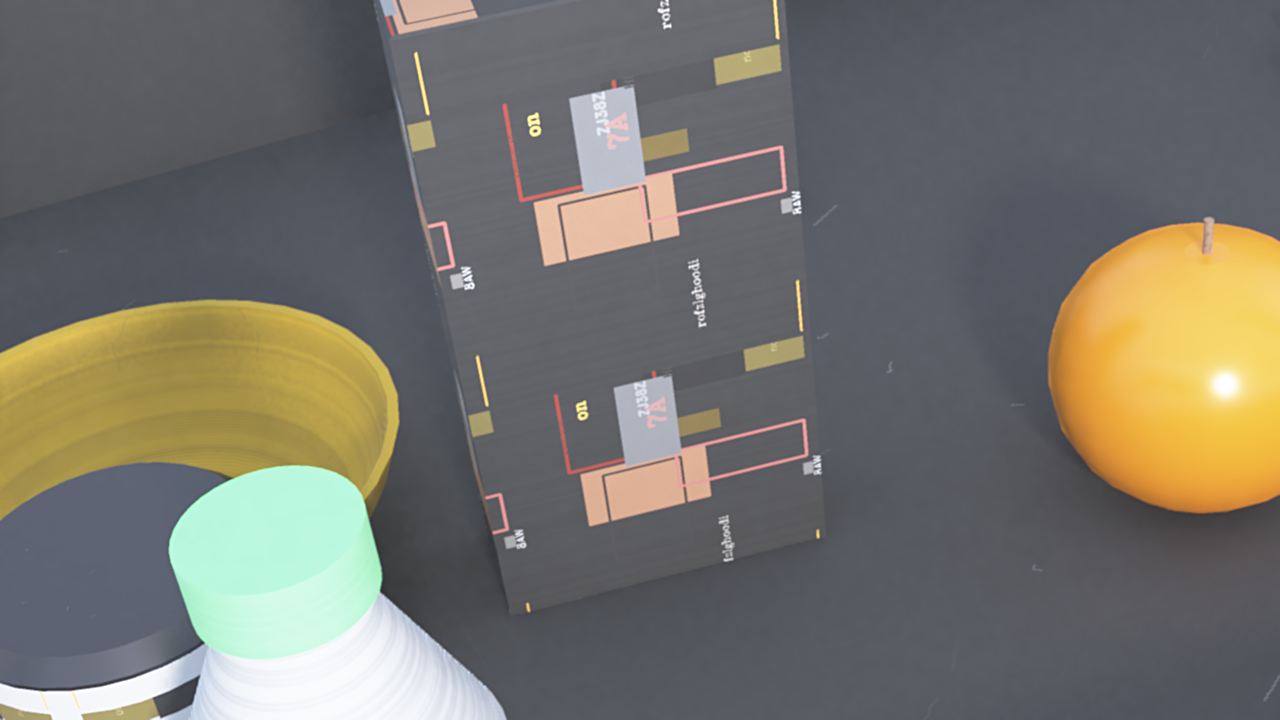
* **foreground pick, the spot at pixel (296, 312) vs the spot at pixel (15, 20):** The spot at pixel (296, 312).
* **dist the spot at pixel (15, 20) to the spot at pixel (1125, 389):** 0.45 m.
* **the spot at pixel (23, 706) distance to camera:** 0.36 m.
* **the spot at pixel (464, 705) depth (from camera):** 0.31 m.
